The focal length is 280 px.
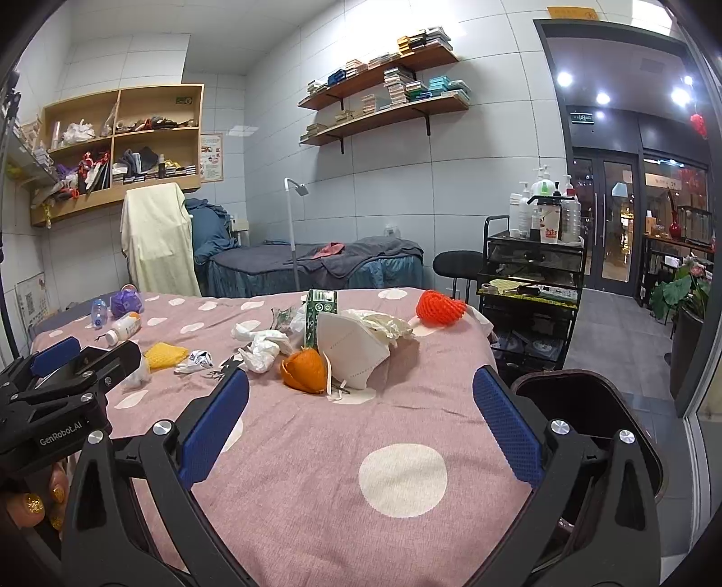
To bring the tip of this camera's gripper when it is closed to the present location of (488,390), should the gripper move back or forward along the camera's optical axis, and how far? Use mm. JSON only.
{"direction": "back", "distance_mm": 31}

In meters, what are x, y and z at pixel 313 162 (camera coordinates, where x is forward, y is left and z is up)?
(2.021, 0.385, 1.031)

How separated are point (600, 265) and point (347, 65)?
4.145 m

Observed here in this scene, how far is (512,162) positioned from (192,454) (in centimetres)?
145.0

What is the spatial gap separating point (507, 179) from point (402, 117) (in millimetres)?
691

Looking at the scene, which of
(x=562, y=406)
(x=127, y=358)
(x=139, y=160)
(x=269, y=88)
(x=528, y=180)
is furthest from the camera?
(x=269, y=88)

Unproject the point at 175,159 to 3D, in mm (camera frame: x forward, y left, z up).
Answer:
(1626, 1461, 1034)

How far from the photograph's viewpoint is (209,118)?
2.410 meters

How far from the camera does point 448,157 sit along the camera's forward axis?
131.1 cm

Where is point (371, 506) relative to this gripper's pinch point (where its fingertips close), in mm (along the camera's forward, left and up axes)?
(26, -5, -117)

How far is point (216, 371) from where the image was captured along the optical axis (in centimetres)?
36.7

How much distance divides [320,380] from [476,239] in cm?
123.5

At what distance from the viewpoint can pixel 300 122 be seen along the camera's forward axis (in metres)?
2.020

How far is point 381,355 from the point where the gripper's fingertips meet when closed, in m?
0.244

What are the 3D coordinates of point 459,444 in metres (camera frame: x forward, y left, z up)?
(0.205, -0.084, -0.132)

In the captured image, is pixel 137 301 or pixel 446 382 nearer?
pixel 446 382

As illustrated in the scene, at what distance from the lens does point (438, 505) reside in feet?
0.501

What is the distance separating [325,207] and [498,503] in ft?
6.915

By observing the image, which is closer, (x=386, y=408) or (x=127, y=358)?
(x=127, y=358)

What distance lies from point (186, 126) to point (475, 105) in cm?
200.0

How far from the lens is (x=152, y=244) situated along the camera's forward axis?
1.299m

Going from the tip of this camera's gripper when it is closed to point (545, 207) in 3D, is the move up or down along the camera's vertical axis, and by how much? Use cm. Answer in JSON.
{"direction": "up", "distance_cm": 29.1}

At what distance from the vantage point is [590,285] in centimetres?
318.1

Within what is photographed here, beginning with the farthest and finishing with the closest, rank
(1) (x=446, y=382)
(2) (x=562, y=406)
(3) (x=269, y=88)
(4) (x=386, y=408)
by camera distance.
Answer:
(3) (x=269, y=88)
(2) (x=562, y=406)
(1) (x=446, y=382)
(4) (x=386, y=408)

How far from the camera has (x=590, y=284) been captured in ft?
10.391

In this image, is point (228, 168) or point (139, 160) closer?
point (139, 160)

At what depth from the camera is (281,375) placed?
36.8cm
